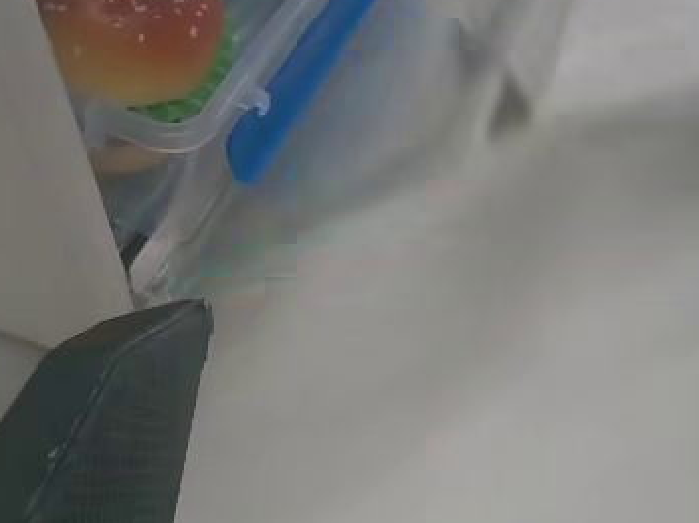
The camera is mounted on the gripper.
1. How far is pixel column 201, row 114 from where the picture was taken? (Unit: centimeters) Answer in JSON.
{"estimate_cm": 25.3}
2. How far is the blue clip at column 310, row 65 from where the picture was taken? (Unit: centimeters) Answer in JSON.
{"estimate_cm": 30.8}
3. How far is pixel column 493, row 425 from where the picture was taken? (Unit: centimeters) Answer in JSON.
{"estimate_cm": 26.2}
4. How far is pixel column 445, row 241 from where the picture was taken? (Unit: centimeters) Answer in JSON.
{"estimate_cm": 31.3}
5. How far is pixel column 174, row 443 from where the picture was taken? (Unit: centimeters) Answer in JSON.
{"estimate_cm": 9.0}
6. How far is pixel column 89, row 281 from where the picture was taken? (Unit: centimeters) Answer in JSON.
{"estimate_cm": 24.5}
